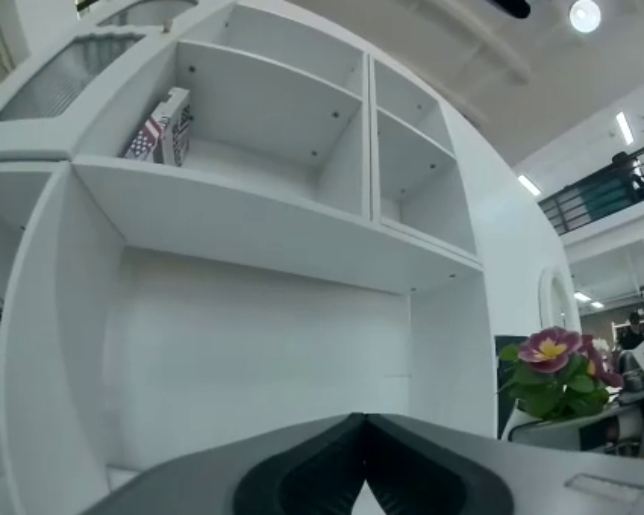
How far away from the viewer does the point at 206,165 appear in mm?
550

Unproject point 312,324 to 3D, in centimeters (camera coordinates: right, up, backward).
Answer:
(-2.4, -15.6, -51.9)

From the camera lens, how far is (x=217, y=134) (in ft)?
1.826

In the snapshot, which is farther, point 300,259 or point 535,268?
point 535,268

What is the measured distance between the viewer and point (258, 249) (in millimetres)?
413

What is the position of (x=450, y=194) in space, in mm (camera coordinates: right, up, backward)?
(326, 176, -543)

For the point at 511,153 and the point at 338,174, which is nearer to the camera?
the point at 338,174

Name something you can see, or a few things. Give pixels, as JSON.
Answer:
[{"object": "small box", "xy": [167, 126]}, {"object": "flowers", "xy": [556, 370]}]

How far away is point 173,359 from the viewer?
0.405 m

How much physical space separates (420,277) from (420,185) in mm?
326

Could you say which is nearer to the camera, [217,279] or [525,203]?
[217,279]

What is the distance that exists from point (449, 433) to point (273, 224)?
0.319 m

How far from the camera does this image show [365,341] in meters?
0.540

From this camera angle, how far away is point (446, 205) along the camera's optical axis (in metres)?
0.549

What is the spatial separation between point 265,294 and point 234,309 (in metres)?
0.077

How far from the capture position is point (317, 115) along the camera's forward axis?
504 mm

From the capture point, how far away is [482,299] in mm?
400

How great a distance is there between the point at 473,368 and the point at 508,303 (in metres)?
0.661
